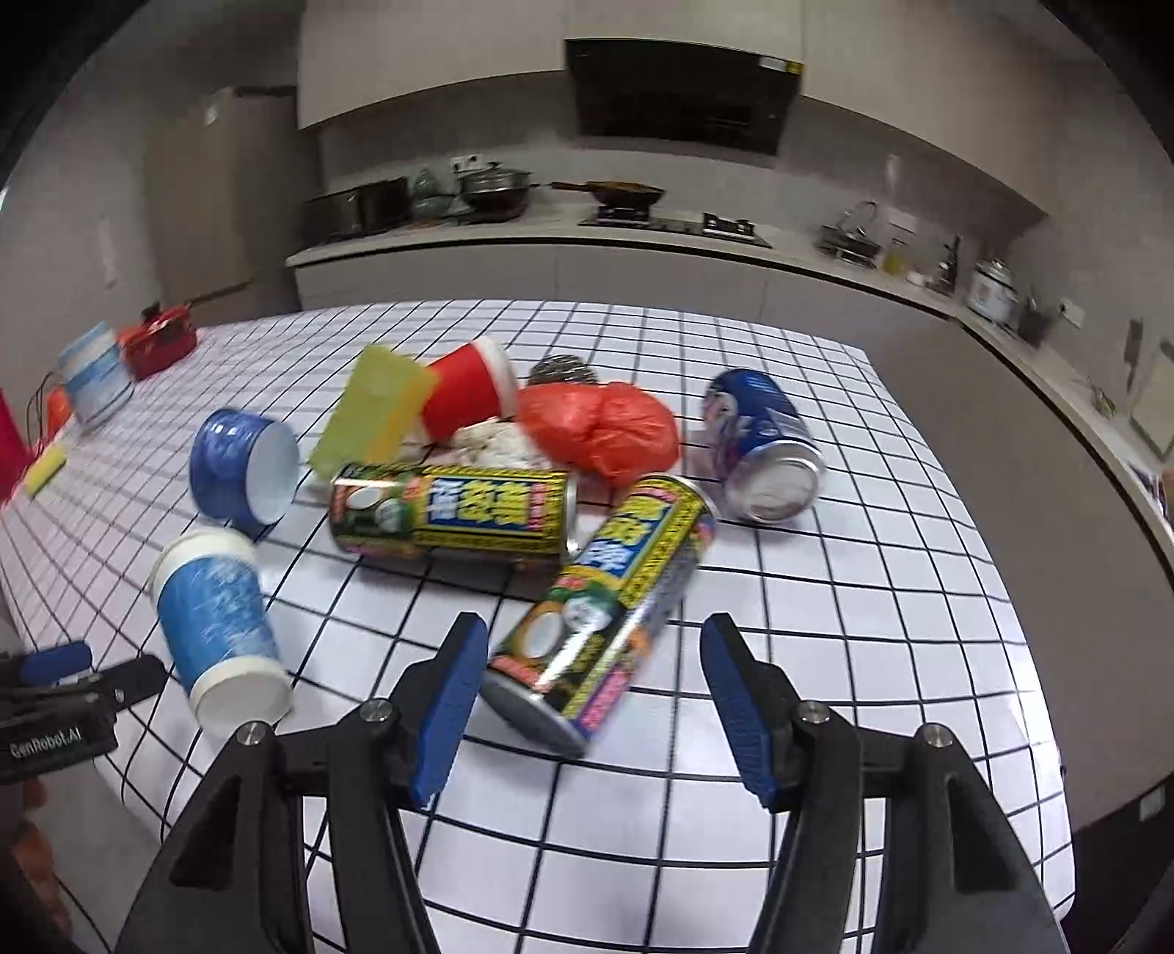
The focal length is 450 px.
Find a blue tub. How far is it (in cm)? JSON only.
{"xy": [243, 470], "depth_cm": 21.0}
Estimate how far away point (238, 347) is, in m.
0.511
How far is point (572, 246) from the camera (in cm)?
141.7
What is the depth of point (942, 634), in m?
0.200
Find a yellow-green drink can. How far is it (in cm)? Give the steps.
Pixel: (602, 610)
Opposite edges: (557, 578), (654, 640)
Apparent span = sqrt((654 - 557)**2 + (640 - 578)**2) = 115 px
Actual span ~ 4.6 cm
Depth = focal length * actual span / apparent span = 450 * 4.6 / 115 = 18.0 cm
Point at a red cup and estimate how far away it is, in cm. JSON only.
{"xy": [470, 390], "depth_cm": 29.1}
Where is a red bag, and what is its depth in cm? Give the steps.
Pixel: (602, 430)
Opposite edges: (521, 387), (674, 464)
Apparent span = sqrt((674 - 521)**2 + (464 - 387)**2) = 171 px
Actual span ~ 10.2 cm
Depth = focal length * actual span / apparent span = 450 * 10.2 / 171 = 26.8 cm
